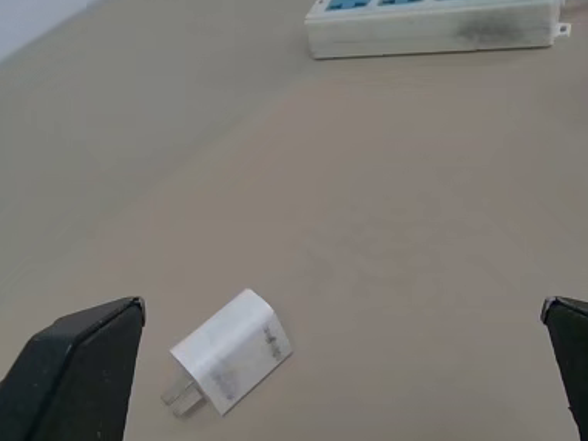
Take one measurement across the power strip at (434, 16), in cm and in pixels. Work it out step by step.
Physical size ≈ 16.2 cm
Endpoints: (308, 30), (562, 2)
Size in pixels = sqrt((562 - 308)^2 + (30 - 2)^2) = 256 px
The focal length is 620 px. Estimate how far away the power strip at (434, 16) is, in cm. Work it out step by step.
Depth = focal length * physical size / size in pixels = 620 * 16.2 / 256 = 39.2 cm
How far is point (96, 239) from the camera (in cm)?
37.5
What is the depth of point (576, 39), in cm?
36.9
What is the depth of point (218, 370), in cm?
24.1
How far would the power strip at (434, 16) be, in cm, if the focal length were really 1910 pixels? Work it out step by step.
Depth = focal length * physical size / size in pixels = 1910 * 16.2 / 256 = 120.9 cm
